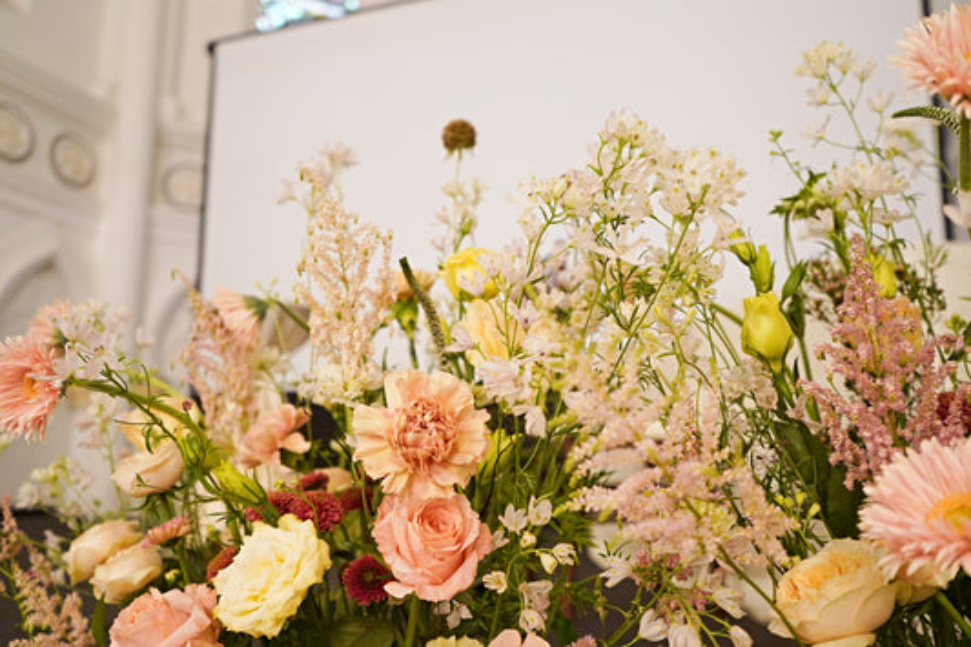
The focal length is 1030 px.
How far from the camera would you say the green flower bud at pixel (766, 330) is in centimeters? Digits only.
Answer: 55.3
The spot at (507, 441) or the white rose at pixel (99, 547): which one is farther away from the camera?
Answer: white rose at pixel (99, 547)
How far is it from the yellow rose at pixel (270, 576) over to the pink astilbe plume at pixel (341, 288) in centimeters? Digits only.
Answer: 16.7
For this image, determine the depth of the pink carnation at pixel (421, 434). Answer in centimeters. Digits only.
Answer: 50.7
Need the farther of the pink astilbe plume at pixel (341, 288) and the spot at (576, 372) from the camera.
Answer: pink astilbe plume at pixel (341, 288)
